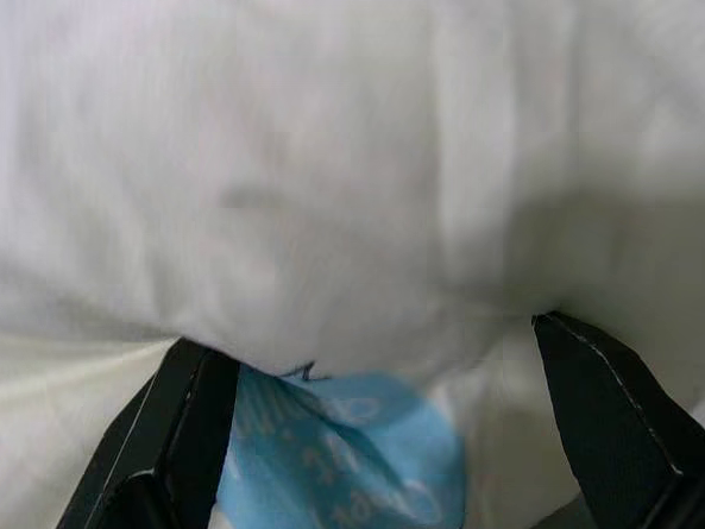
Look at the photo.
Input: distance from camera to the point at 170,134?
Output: approximately 7.1 centimeters
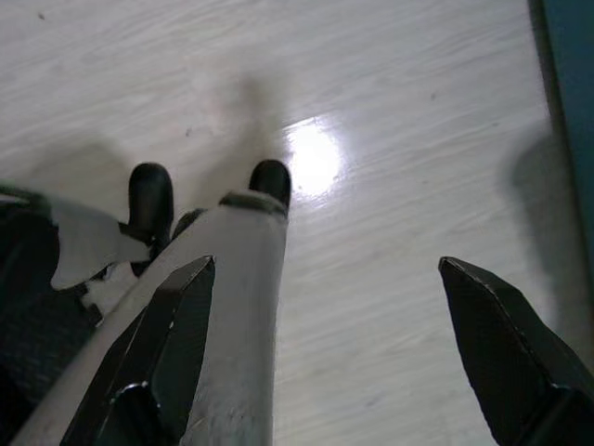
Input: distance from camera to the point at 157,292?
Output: approximately 8.8 centimeters
